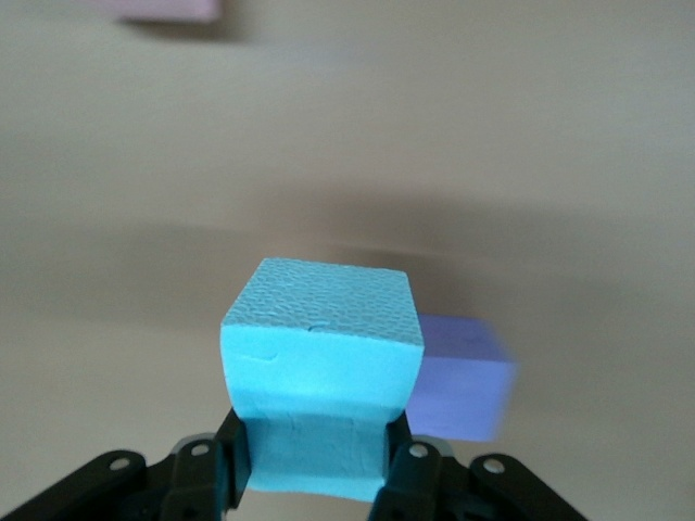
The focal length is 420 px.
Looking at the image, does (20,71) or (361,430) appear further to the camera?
(20,71)

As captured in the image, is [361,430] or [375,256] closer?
[361,430]

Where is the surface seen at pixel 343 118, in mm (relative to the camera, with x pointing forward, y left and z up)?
(261, 4, 89)

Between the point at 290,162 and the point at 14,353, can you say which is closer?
the point at 290,162

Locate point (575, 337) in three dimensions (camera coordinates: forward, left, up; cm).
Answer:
(31.6, -17.0, -5.7)

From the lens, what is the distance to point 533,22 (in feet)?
0.806

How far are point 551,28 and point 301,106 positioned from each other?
0.511ft

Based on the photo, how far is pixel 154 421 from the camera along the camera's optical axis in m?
0.333

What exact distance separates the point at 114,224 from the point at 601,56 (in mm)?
328

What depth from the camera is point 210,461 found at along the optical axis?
11.1 cm

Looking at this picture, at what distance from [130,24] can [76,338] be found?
8.60 inches

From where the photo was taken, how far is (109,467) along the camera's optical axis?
10.5 cm

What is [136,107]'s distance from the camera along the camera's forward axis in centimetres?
25.8

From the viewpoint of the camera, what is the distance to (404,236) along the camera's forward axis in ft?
0.941

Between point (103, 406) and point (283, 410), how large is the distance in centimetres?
27.2

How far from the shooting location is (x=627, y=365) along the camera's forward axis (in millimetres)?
326

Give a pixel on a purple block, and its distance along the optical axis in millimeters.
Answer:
(467, 375), 253 millimeters

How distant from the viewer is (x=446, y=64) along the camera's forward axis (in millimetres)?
252
